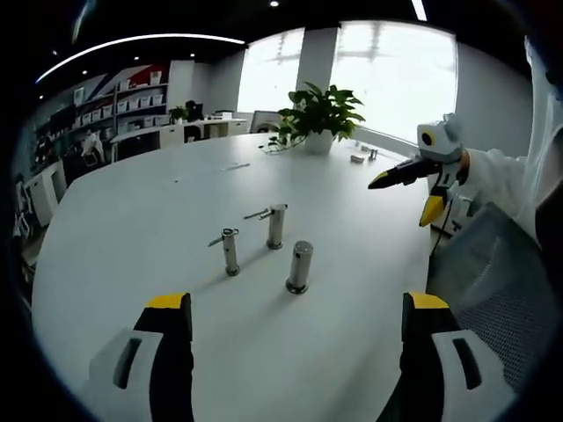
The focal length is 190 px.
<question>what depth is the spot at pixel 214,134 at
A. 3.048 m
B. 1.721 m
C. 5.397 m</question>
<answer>A.</answer>
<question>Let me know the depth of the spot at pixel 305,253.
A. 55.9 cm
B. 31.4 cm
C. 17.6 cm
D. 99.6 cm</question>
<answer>C.</answer>
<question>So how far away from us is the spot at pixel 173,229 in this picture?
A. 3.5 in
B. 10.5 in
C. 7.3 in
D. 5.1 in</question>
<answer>B.</answer>
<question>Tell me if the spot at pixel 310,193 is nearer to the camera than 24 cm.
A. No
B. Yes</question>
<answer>A.</answer>
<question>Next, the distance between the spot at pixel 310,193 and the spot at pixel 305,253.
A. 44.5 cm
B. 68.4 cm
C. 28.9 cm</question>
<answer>C.</answer>
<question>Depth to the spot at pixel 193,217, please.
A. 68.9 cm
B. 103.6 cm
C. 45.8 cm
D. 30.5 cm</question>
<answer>D.</answer>
